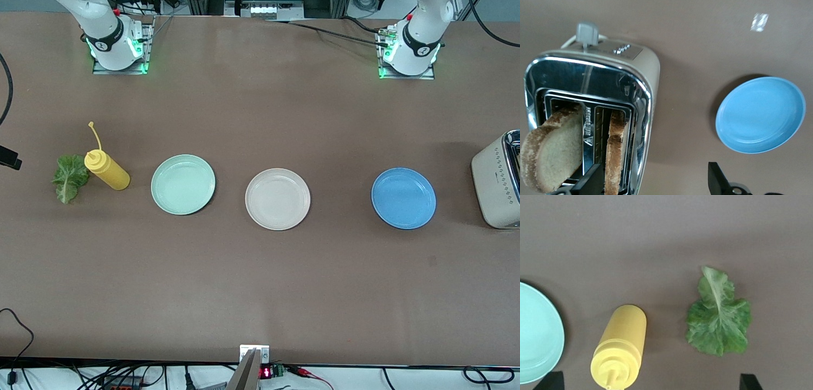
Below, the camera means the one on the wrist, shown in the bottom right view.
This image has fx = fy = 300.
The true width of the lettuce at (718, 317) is 110 mm.
